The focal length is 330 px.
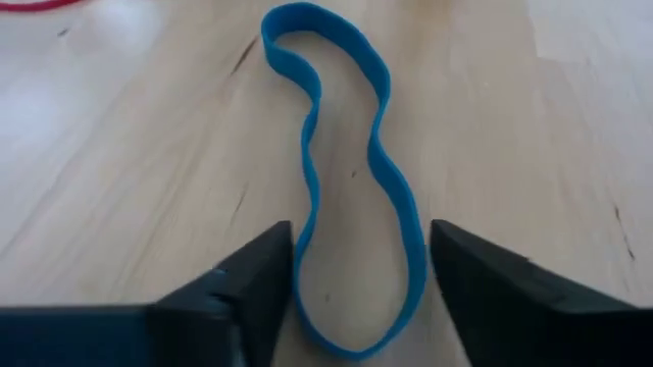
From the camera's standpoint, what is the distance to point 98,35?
6.23 inches

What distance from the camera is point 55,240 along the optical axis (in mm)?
106

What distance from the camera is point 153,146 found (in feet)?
0.418

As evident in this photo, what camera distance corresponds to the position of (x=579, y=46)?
17.6 cm

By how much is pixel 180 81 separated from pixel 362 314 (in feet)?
0.401

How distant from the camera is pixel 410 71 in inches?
6.22

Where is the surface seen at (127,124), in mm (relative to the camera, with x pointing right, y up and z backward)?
(-80, 23, -132)

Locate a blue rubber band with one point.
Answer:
[347,174]

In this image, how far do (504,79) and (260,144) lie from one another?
12.1 centimetres

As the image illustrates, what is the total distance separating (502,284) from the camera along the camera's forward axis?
0.220ft

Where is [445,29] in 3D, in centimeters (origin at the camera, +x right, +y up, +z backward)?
(6.4, 8.2, -17.7)

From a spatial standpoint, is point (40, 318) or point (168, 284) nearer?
point (40, 318)

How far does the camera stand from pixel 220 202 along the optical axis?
0.117 meters

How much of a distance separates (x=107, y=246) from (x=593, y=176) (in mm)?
182

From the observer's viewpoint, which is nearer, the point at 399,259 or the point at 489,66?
the point at 399,259

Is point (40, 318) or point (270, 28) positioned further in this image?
point (270, 28)

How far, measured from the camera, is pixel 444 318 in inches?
4.00

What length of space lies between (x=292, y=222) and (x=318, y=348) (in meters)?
0.040
